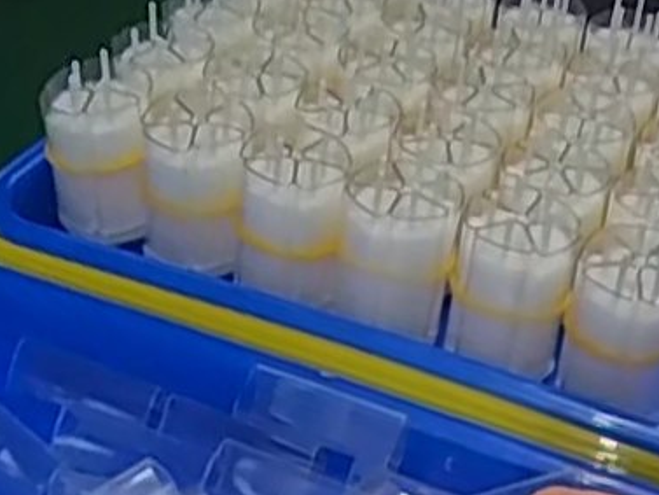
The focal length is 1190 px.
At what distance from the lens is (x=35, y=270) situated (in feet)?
1.421

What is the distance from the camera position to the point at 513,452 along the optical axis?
14.65 inches

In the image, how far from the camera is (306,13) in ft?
1.636

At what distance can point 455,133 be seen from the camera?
0.432 meters

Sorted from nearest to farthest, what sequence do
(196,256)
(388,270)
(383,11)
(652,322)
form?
1. (652,322)
2. (388,270)
3. (196,256)
4. (383,11)

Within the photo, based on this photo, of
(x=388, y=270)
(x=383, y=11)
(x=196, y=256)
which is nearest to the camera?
(x=388, y=270)

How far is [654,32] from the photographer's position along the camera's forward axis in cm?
52.3

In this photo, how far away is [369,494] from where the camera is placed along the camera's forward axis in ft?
1.204

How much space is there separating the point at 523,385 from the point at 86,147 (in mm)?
178

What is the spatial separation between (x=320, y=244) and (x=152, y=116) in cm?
8.3

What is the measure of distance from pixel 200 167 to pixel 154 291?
0.046 meters

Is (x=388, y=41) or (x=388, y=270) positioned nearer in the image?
(x=388, y=270)

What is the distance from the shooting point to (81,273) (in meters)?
0.427

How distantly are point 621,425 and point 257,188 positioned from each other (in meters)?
0.143

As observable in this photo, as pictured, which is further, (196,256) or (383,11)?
(383,11)

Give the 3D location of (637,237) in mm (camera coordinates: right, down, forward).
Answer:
(101, -3, 384)

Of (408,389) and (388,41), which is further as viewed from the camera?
(388,41)

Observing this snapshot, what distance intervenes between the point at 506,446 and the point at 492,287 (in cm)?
5.1

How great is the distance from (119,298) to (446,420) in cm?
12.4

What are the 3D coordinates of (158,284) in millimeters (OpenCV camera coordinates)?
(-59, 13, 417)

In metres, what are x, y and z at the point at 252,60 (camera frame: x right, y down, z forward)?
(-0.030, -0.074, 0.469)

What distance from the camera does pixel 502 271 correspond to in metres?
0.381

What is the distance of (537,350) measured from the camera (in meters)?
0.417
